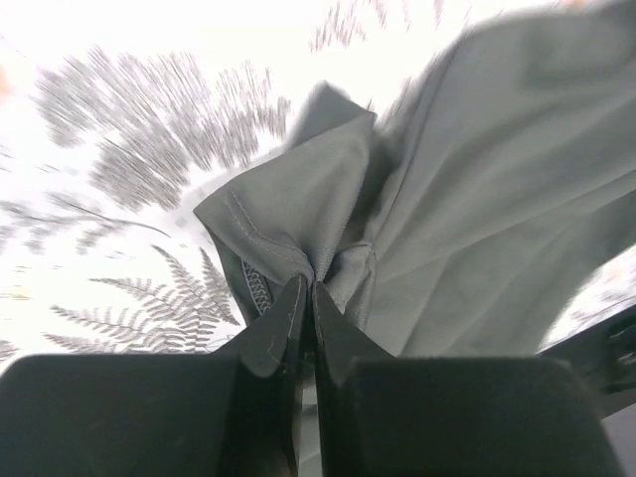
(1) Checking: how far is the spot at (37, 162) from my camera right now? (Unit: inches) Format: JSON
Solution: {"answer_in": 8.0}
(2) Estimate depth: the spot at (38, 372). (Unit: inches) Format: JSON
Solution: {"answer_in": 1.3}
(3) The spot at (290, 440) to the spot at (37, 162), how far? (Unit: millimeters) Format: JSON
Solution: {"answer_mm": 213}
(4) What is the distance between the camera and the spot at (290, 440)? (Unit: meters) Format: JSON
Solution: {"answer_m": 0.064}
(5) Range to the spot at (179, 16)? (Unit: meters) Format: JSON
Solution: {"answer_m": 0.196}
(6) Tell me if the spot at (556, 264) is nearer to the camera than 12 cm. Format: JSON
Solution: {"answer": false}
